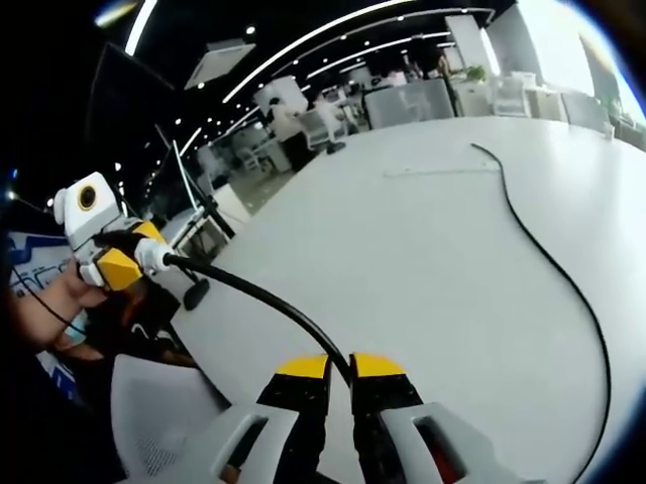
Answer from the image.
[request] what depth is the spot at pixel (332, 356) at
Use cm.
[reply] 10.0
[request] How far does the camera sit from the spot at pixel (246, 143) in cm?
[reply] 477.6
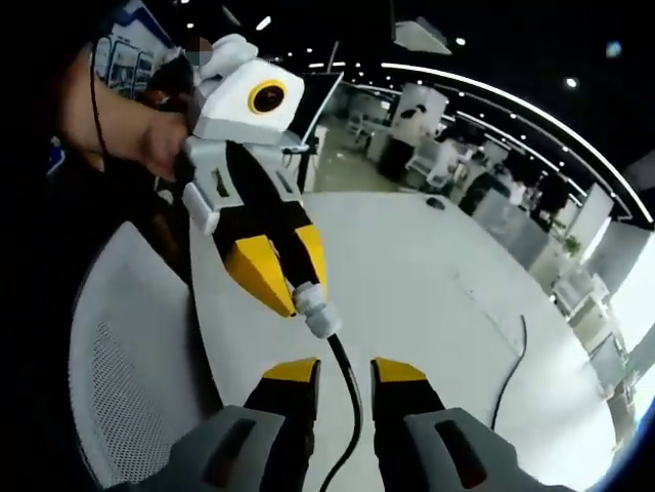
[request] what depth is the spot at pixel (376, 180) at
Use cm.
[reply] 325.2
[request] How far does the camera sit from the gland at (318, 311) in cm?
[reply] 12.1
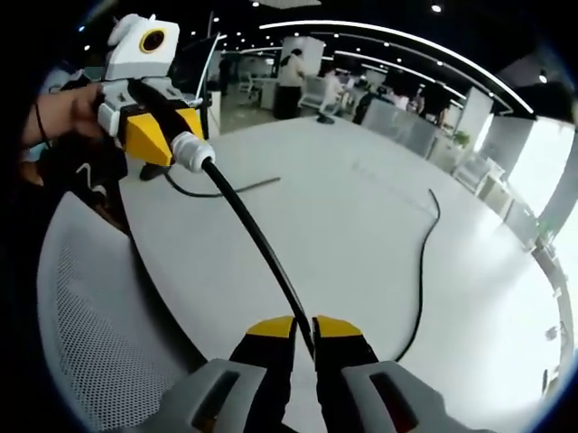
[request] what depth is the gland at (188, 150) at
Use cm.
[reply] 9.8
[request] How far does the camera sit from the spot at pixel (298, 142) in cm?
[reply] 62.8
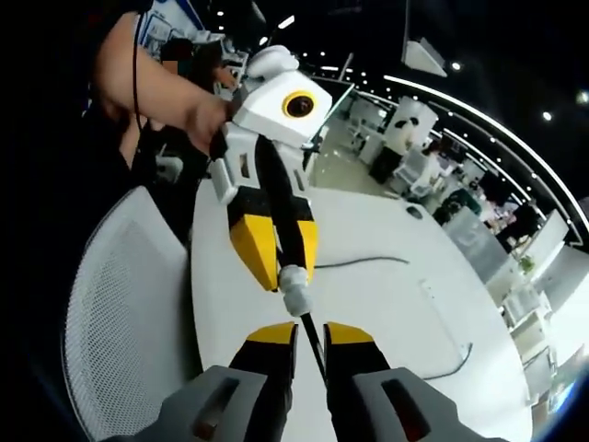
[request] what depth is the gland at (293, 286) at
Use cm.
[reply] 11.8
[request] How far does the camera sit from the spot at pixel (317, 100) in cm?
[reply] 13.1
